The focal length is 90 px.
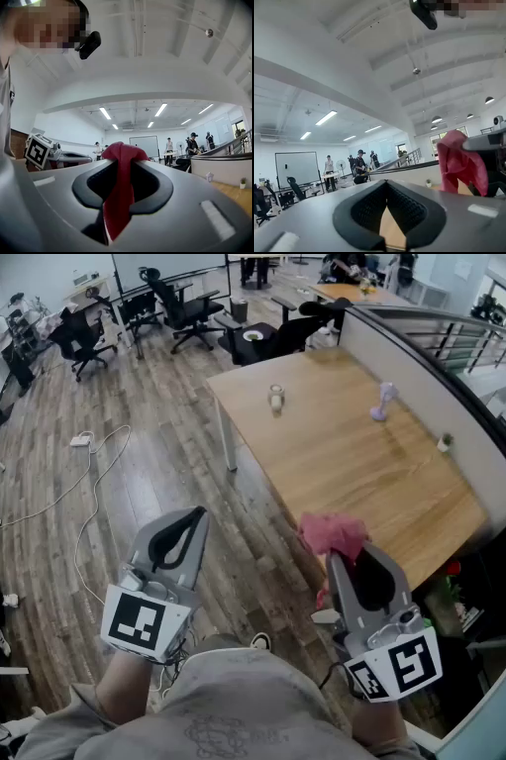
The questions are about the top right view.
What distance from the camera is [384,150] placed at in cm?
637.8

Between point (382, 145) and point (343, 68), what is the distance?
18.705 feet

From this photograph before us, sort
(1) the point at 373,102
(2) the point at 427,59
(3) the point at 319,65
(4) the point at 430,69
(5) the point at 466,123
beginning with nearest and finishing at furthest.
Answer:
(3) the point at 319,65
(1) the point at 373,102
(2) the point at 427,59
(4) the point at 430,69
(5) the point at 466,123

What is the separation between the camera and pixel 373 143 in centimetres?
689.3

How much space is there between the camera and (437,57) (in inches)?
104.28

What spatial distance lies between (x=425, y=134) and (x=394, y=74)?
14.888 feet

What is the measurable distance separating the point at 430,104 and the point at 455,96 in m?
1.71

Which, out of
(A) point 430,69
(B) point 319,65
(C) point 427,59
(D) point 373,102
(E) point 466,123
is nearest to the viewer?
(B) point 319,65

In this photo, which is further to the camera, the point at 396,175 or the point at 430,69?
the point at 430,69

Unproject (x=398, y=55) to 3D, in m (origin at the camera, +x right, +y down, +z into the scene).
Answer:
(0.490, -2.110, 2.394)

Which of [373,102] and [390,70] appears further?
[390,70]

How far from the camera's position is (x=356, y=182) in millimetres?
1228

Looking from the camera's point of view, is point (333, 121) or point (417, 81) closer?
point (417, 81)

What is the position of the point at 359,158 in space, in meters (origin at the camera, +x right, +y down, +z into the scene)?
(-0.721, 1.118, 3.032)

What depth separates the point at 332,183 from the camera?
3858mm

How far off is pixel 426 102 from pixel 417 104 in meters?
0.56

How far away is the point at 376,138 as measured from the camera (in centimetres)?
689.8

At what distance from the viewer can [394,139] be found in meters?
6.39

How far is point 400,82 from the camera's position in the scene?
3.68 m

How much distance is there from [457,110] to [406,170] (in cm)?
715.4

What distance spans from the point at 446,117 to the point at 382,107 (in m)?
5.73

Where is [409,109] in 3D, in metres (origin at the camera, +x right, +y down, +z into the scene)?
(1.880, -1.105, 5.719)

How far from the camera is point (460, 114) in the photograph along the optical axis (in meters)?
5.34
